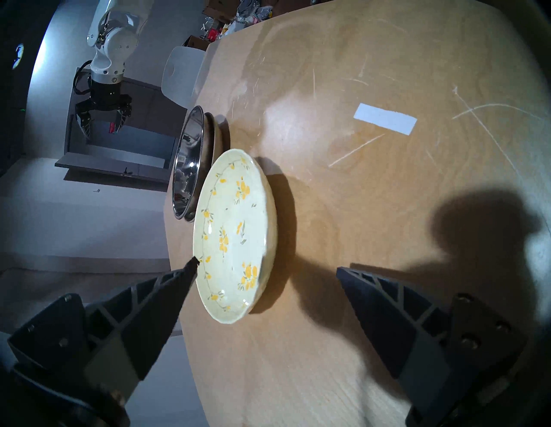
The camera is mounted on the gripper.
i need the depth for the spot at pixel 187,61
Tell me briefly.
Approximately 133 cm.

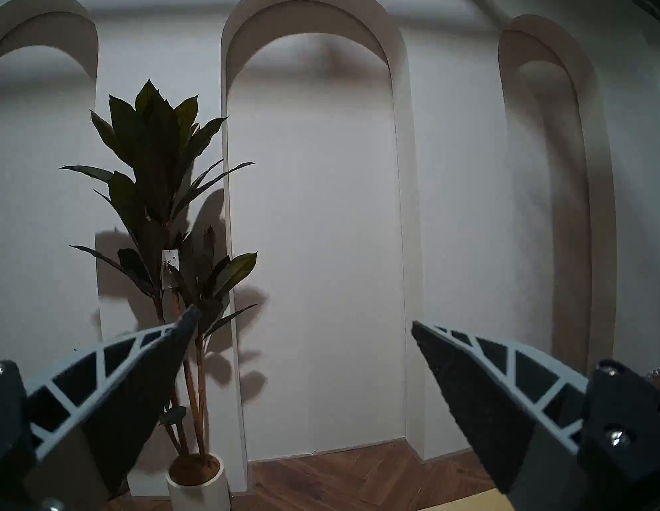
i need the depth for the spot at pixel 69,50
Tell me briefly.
Approximately 114 cm.

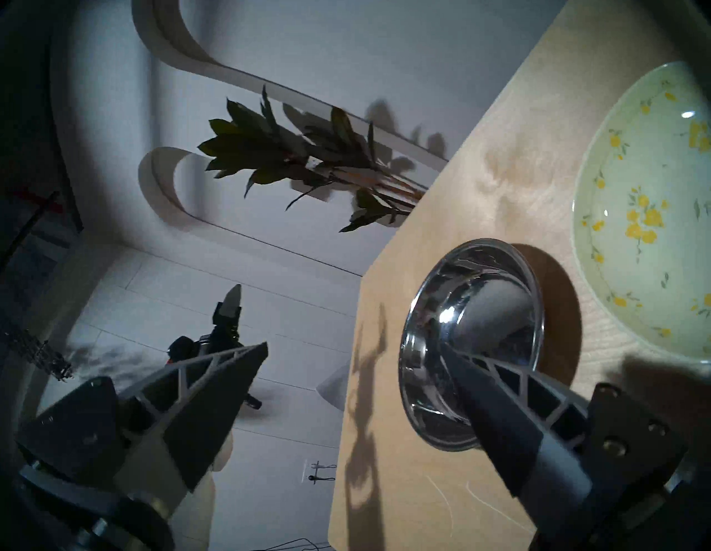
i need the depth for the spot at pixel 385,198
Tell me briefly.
Approximately 148 cm.

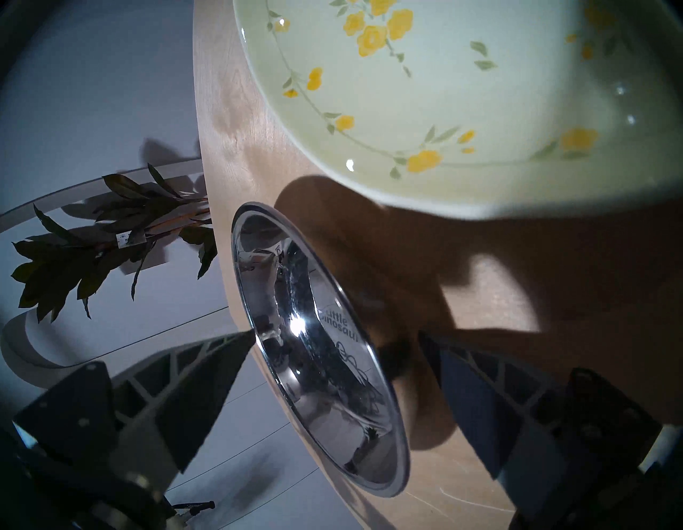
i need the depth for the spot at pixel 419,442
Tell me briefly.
Approximately 15 cm.

